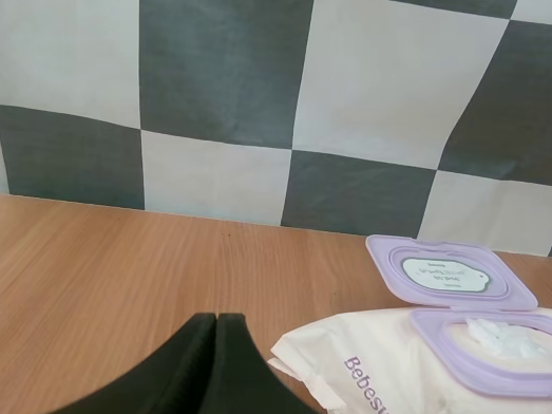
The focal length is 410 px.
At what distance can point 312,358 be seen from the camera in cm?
25.1

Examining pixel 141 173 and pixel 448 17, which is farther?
pixel 141 173

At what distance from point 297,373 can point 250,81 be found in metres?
0.268

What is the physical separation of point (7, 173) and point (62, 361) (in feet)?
0.935

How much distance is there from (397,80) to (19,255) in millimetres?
373

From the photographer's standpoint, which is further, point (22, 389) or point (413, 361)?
point (22, 389)

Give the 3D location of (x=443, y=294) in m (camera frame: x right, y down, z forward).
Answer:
(0.108, 0.056, 0.265)

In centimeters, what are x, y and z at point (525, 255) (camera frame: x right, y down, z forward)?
(28.5, 5.5, 47.4)

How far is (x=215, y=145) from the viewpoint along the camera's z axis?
419 millimetres

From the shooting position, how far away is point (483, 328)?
0.235 meters

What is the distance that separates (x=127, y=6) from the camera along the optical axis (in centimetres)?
36.6

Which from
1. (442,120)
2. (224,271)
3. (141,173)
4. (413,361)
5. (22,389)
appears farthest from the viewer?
(141,173)

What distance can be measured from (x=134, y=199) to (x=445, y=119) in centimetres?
33.3

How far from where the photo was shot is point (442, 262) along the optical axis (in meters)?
0.296

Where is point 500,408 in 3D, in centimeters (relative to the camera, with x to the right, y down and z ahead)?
(10.9, 9.8, 19.9)

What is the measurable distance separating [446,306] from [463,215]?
230 millimetres

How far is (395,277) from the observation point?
0.870 feet

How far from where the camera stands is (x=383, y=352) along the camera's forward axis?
22.1 cm

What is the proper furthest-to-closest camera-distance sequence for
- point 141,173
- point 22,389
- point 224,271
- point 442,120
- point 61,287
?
point 141,173 > point 442,120 > point 224,271 > point 61,287 > point 22,389

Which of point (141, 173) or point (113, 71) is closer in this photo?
point (113, 71)

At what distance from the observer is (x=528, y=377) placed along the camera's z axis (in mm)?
210

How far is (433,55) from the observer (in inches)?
14.24

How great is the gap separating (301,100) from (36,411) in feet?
1.083
